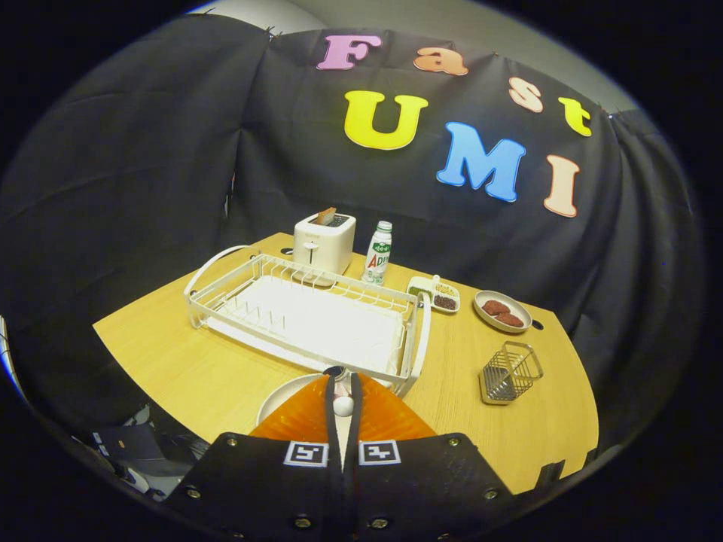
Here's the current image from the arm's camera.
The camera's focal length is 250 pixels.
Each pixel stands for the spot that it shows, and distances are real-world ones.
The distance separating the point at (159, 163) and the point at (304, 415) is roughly 98 cm.
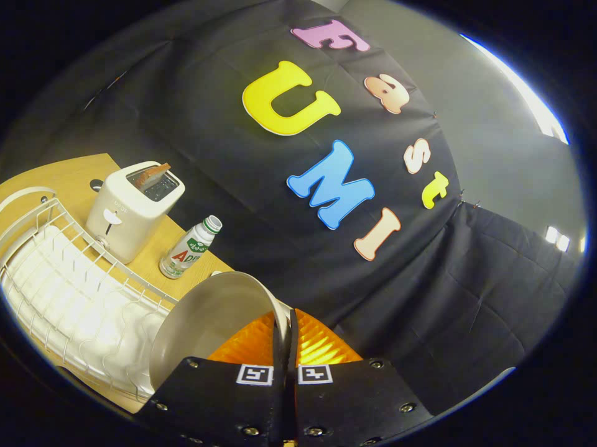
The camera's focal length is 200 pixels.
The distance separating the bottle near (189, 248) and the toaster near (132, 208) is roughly 15 cm.
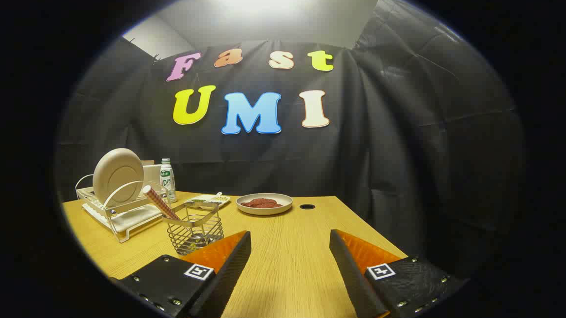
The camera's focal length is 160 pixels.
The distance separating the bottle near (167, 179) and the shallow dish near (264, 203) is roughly 40 cm.
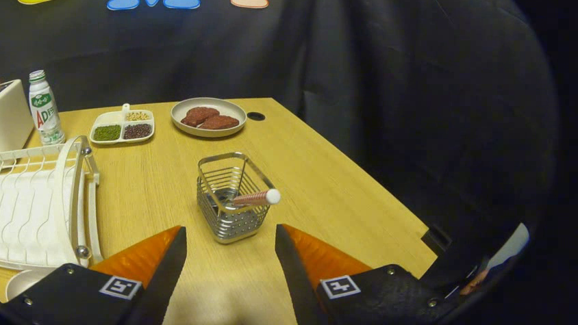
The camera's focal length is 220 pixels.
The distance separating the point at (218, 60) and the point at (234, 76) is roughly 11 cm.
